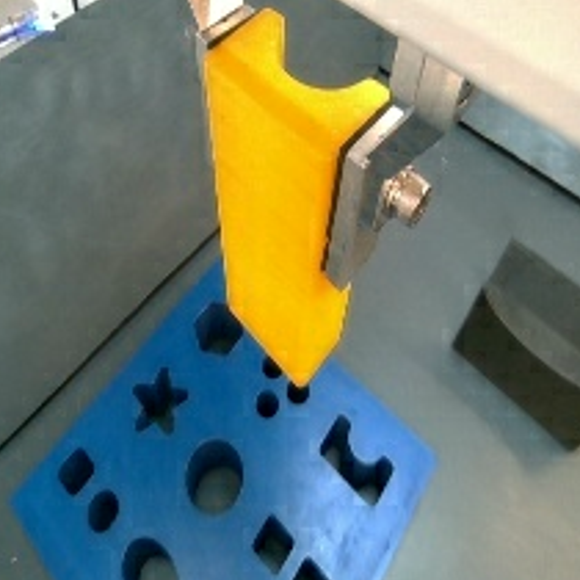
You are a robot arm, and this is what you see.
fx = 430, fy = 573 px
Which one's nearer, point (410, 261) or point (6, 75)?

Point (6, 75).

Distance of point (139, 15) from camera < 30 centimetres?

Nope.

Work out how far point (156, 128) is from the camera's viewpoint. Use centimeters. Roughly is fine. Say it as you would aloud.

Forty-four centimetres.

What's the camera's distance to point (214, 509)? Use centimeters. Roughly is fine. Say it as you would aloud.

Thirty-five centimetres.

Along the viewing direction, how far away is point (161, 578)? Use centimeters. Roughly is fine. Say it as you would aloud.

Thirty-three centimetres.

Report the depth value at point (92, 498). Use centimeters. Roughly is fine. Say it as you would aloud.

Thirty-one centimetres.

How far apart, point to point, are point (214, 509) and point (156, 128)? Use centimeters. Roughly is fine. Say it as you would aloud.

Twenty-nine centimetres.

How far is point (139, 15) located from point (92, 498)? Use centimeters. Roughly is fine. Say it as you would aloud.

Thirty-four centimetres.

